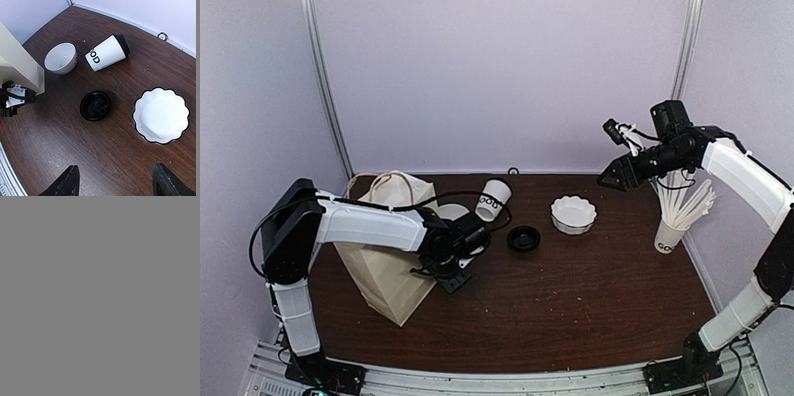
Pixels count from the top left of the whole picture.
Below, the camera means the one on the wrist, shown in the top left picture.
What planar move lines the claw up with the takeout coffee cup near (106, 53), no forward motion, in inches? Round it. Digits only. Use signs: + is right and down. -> -1, -2
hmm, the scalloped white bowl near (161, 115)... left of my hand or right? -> right
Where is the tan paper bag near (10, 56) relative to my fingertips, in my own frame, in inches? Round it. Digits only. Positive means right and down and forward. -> -11, -3, +10
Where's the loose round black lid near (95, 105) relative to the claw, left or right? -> left
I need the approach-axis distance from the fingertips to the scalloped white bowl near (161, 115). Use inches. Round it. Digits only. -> 9
